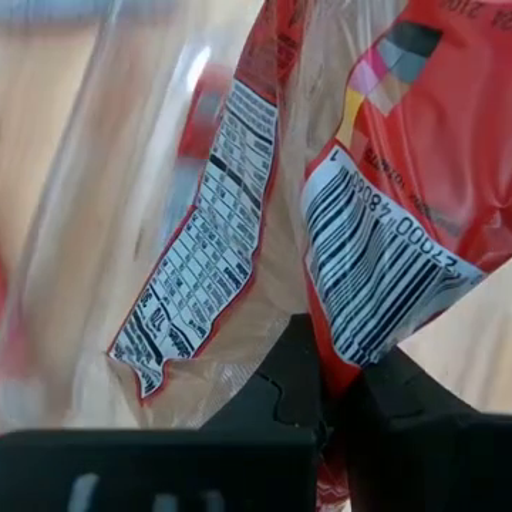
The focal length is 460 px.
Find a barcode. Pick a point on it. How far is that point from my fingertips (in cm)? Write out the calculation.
Where the fingertips would meet: pixel (312, 336), depth ~ 10.9 cm
Barcode: pixel (390, 278), depth ~ 7.2 cm
Ahead = object depth - fingertip depth = 7.2 - 10.9 = -3.7 cm
Right of the fingertips ~ 0.9 cm
Down from the fingertips ~ -1.5 cm
Total distance = sqrt(ahead**2 + right**2 + down**2) = sqrt((-3.7)**2 + 0.9**2 + (-1.5)**2) = 4.1 cm
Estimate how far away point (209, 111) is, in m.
0.239
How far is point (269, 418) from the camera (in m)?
0.061
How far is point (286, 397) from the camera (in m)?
0.067
